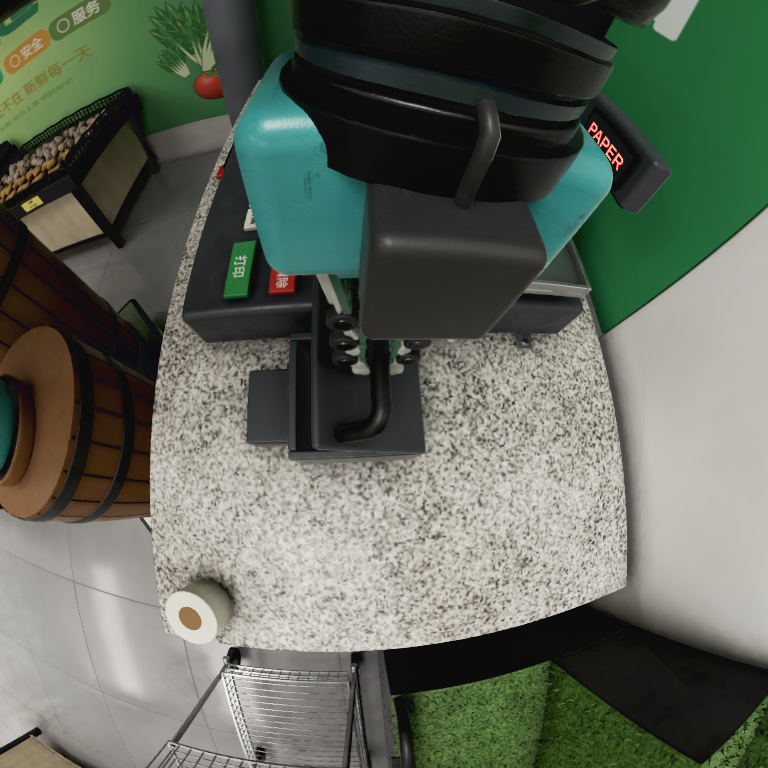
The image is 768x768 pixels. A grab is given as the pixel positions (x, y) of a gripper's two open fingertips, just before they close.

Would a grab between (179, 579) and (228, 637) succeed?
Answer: Yes

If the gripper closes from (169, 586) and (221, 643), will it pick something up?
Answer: Yes

